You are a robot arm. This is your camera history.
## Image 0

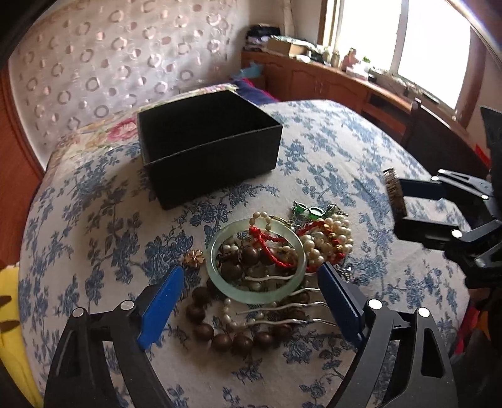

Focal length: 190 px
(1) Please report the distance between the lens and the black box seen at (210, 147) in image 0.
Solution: 14.5 cm.
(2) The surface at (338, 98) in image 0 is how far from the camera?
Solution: 111.6 cm.
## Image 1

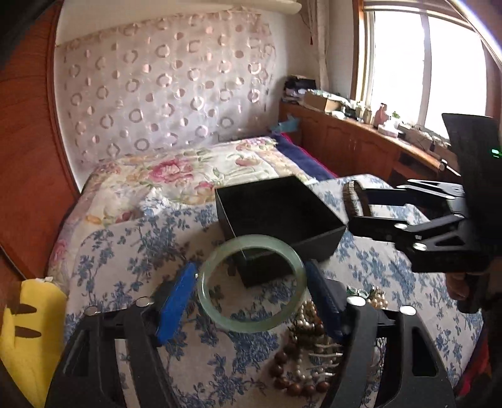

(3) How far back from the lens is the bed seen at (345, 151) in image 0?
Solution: 25.0 cm.
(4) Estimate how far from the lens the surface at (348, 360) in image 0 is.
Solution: 9.9 cm.
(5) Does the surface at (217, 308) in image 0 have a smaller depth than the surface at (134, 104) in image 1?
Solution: Yep.
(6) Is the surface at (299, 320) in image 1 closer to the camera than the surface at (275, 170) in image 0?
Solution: Yep.
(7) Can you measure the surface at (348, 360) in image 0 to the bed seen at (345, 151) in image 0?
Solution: 26.2 cm.
